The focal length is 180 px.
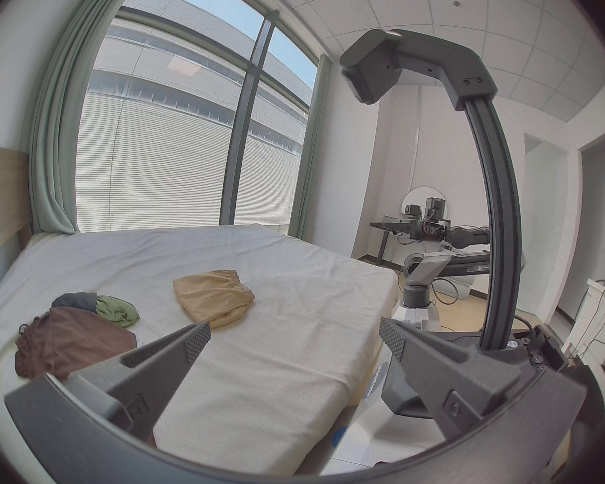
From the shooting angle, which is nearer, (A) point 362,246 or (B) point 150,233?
(B) point 150,233

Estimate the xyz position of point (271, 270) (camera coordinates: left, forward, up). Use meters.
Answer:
(0.153, 0.897, -0.144)

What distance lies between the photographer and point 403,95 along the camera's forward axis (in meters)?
2.148

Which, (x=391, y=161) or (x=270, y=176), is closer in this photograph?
(x=270, y=176)

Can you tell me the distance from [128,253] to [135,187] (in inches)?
26.37

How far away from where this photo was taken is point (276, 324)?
53.4 centimetres

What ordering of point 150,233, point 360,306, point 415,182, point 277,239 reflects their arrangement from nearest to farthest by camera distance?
point 360,306 < point 150,233 < point 277,239 < point 415,182

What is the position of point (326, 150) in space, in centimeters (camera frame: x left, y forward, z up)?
(-32.0, 220.2, 119.3)

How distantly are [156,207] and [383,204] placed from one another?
109.75 inches

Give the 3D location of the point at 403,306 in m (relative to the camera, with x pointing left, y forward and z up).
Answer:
(-0.306, 0.499, -0.198)

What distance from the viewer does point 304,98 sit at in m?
2.057

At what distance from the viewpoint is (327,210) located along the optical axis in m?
2.320

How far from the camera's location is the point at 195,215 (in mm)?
1492

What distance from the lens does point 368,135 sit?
1.938m

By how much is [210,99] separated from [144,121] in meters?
0.621

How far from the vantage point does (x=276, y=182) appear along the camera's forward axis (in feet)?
6.884

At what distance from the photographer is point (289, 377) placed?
0.359 metres

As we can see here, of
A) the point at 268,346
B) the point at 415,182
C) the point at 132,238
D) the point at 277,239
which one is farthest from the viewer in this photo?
the point at 415,182

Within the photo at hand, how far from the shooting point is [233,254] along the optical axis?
3.226ft

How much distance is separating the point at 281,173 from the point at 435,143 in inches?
90.10

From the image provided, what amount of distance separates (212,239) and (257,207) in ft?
2.945

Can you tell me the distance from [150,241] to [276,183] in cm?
155.2
